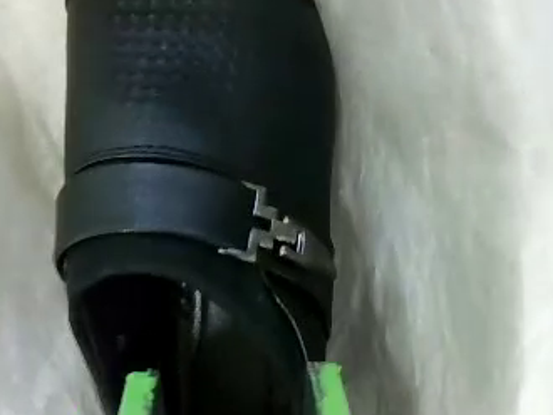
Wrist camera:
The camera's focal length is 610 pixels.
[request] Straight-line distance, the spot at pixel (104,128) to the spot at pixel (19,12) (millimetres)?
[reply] 122 millimeters.
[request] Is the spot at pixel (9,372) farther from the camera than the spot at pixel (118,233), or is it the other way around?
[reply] The spot at pixel (9,372).
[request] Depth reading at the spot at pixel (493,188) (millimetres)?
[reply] 121 millimeters.
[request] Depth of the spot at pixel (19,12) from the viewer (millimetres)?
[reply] 238 millimeters.
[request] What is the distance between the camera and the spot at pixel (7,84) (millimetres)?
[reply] 240 millimeters.
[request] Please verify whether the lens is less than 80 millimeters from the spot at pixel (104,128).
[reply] Nope.
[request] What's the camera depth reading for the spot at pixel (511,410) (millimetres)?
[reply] 125 millimeters.
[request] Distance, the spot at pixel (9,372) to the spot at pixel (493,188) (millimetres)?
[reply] 170 millimeters.
